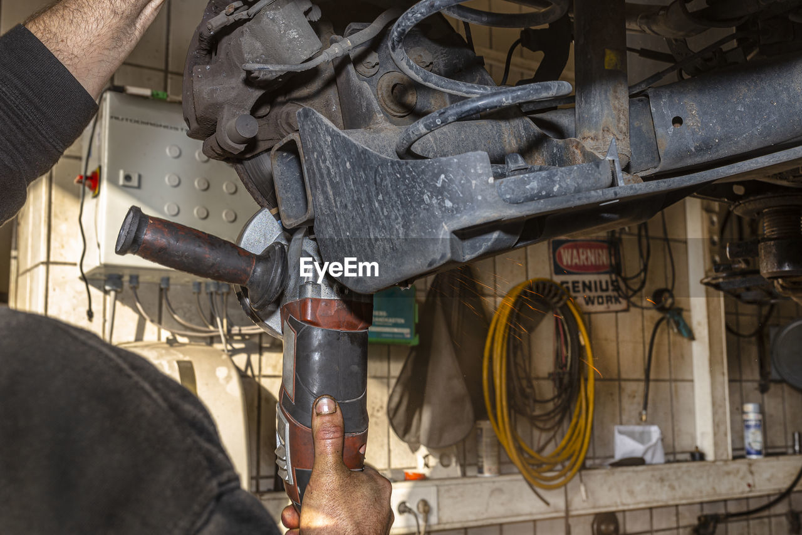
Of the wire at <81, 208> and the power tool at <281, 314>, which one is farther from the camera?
the wire
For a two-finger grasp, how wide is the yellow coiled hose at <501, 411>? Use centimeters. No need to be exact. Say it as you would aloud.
twenty-three centimetres
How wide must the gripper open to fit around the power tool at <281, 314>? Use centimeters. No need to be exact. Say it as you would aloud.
nine centimetres
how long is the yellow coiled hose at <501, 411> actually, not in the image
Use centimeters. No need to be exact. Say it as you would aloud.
forty-three centimetres
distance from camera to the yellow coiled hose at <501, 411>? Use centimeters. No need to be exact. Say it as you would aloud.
one hundred seventy-eight centimetres
